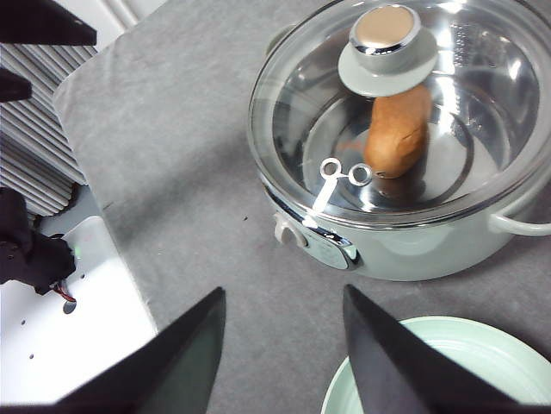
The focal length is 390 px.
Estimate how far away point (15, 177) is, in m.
1.42
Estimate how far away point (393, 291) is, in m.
0.37
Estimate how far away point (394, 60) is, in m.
0.26
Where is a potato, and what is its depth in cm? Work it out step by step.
Location: (397, 129)
Edges: (369, 126), (427, 136)
Apparent span = sqrt((427 - 369)**2 + (136 - 126)**2) = 59 px
Real span ~ 5.0 cm
Depth = focal length * real span / apparent span = 390 * 5.0 / 59 = 33.1 cm
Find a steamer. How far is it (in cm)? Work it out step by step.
Location: (379, 251)
Edges: (399, 44), (399, 279)
Apparent span = 279 - 44 = 235 px
Real span ~ 18.6 cm
Depth = focal length * real span / apparent span = 390 * 18.6 / 235 = 30.9 cm
